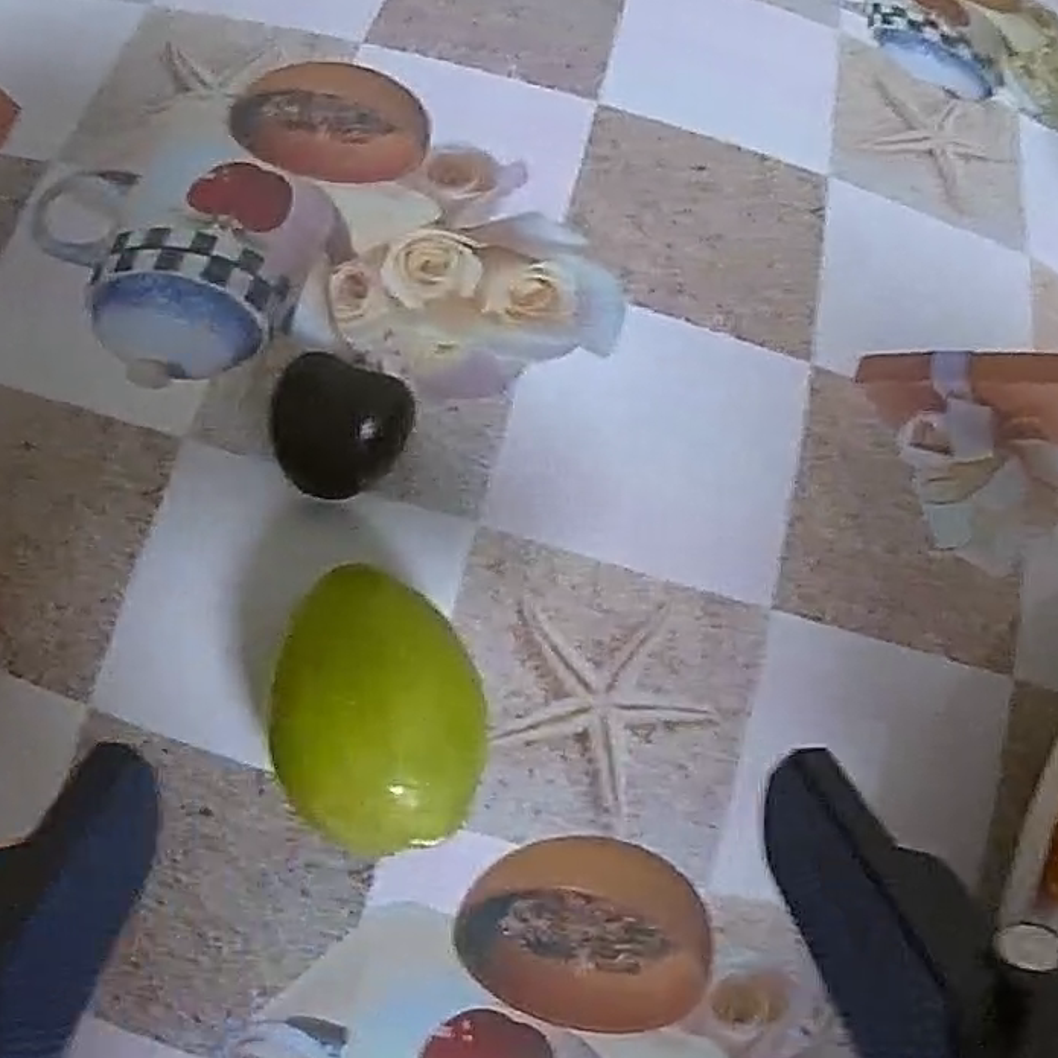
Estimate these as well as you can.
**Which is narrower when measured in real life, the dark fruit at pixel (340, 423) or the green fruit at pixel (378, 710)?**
the dark fruit

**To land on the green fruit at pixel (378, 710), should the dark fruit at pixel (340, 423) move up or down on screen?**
down

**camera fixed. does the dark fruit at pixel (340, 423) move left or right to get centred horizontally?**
right

